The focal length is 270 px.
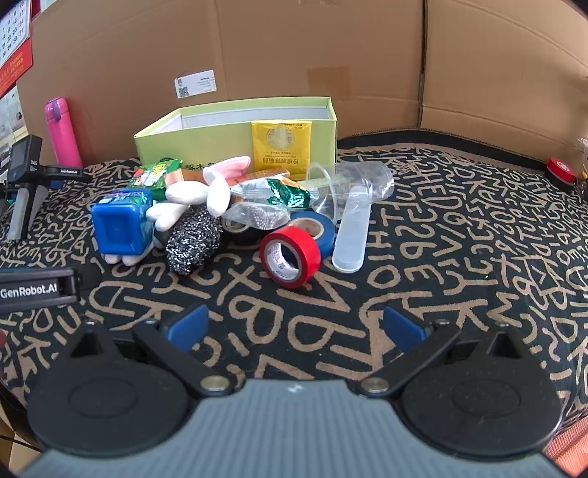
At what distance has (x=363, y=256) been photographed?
0.233m

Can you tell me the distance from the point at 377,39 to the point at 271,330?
445 millimetres

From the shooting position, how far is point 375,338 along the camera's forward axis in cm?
18.0

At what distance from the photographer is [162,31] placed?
338 millimetres

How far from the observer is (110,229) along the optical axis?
0.226m

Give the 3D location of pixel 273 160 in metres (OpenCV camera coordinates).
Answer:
(-0.026, -0.097, 0.329)

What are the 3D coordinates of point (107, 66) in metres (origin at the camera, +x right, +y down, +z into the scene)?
(-0.379, -0.349, 0.371)

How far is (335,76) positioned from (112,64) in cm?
43.9

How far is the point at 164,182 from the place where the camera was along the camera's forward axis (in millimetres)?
266

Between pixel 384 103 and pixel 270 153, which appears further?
pixel 384 103

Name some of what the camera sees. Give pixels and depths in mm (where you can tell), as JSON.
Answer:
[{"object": "blue tape", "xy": [316, 227], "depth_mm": 259}, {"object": "clear case", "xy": [351, 238]}, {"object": "scourer", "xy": [193, 238], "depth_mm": 230}, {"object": "red tape", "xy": [290, 255]}, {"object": "desk", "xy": [459, 257], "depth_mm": 233}]

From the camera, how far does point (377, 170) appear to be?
0.876 ft

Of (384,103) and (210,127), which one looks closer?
(210,127)

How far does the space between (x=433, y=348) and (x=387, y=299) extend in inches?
5.62

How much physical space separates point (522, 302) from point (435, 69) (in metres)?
0.389

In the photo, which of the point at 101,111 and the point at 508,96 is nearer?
the point at 508,96

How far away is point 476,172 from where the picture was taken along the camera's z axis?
0.368 m

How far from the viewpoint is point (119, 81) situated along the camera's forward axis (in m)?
0.397
